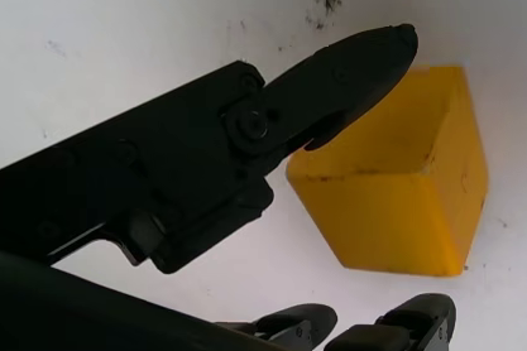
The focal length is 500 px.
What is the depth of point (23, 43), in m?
0.240
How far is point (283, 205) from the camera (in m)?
0.268
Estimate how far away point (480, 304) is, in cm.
26.0
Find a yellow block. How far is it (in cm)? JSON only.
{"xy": [396, 192], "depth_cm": 14.2}
